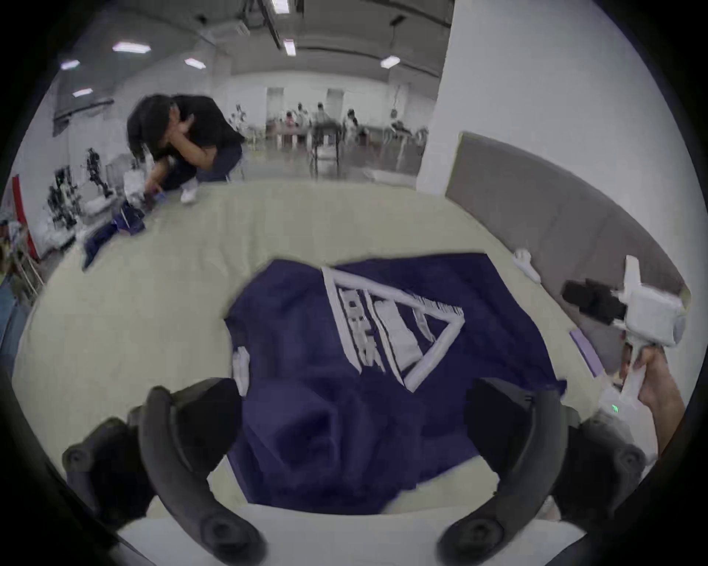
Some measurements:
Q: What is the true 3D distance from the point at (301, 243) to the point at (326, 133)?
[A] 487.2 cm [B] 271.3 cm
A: B
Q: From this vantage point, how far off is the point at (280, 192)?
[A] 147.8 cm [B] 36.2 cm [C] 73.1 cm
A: C
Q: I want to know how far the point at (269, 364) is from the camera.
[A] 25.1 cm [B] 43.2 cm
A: A
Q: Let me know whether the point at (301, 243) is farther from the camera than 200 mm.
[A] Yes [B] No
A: A
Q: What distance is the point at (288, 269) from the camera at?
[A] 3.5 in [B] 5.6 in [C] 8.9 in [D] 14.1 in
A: D
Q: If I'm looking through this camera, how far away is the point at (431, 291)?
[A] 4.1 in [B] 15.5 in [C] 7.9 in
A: B
